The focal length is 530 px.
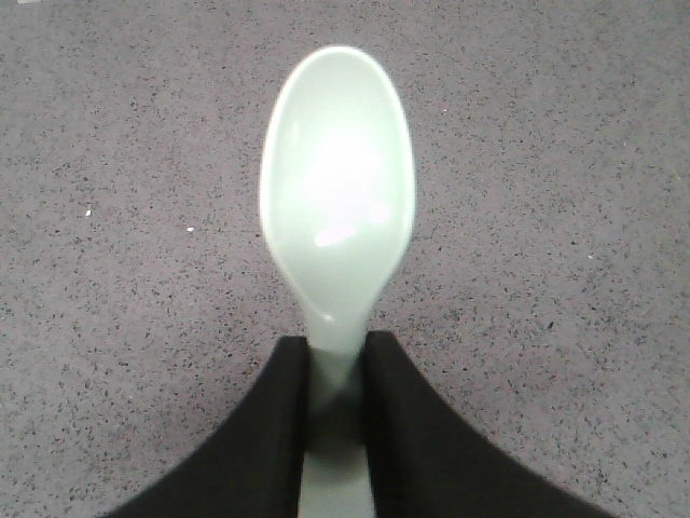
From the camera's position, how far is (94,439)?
0.329 meters

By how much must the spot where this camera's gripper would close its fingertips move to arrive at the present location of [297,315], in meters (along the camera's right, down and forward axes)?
(-0.024, 0.024, 0.247)

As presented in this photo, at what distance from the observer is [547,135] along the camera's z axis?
0.444m

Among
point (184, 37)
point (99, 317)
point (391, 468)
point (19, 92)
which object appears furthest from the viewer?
point (184, 37)

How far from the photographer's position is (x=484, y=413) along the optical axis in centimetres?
34.4

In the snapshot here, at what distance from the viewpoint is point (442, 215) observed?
0.408 m

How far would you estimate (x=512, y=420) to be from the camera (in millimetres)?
343

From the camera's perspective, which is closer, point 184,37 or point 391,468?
point 391,468

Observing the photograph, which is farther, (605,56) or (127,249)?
(605,56)

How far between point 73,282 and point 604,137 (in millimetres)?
424

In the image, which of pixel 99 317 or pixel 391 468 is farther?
pixel 99 317

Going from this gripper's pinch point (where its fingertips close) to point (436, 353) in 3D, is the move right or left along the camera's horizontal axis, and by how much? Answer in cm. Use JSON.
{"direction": "right", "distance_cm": 7.0}

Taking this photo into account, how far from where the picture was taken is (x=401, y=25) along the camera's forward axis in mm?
494

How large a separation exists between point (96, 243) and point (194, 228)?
6.9 cm

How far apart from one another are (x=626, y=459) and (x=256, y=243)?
0.278 m

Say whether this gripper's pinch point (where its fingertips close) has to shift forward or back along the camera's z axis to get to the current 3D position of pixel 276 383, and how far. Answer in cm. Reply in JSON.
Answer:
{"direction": "back", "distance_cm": 2.6}

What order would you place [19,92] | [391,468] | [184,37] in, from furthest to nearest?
[184,37] > [19,92] > [391,468]

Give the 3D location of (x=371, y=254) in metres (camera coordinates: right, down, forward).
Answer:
(0.009, 0.004, 0.116)

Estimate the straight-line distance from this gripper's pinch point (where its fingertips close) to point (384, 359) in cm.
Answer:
2.1

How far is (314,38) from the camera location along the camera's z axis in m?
0.483

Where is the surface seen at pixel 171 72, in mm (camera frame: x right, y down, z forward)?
(-136, -140, 459)

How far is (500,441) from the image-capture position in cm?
33.8

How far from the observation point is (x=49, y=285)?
1.218 feet

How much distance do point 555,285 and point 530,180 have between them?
0.088 metres

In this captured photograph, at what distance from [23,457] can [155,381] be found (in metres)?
0.085

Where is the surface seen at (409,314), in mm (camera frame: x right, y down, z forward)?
(54, 53, 372)

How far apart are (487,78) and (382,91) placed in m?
0.395
